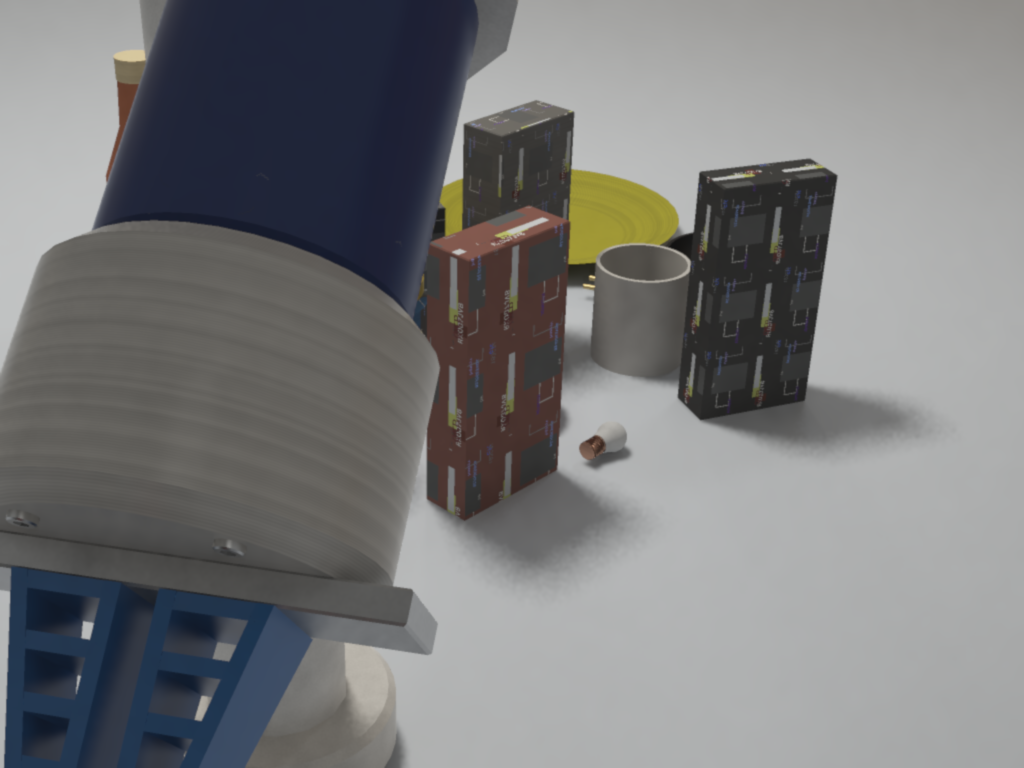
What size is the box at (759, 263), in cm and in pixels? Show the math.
Actual size ≈ 19.0 cm
Opposite edges: (745, 411), (769, 163)
Size in pixels = √((769 − 745)² + (411 − 163)²) = 249 px
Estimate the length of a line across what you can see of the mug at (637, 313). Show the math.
Actual size ≈ 11.1 cm
Opposite edges: (632, 375), (644, 244)
Size in pixels = √((644 − 632)² + (375 − 244)²) = 132 px
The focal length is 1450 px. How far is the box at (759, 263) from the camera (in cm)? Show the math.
Distance from the camera = focal length × actual size / size in pixels = 1450 × 19.0 / 249 = 110.6 cm
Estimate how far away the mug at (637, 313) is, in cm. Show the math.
Distance from the camera = focal length × actual size / size in pixels = 1450 × 11.1 / 132 = 121.9 cm
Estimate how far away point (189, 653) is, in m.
0.234
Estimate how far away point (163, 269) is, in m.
0.221
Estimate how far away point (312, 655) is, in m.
0.716
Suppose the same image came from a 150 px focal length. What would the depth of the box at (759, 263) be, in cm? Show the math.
Distance from the camera = focal length × actual size / size in pixels = 150 × 19.0 / 249 = 11.4 cm
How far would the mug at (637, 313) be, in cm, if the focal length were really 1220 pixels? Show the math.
Distance from the camera = focal length × actual size / size in pixels = 1220 × 11.1 / 132 = 102.6 cm
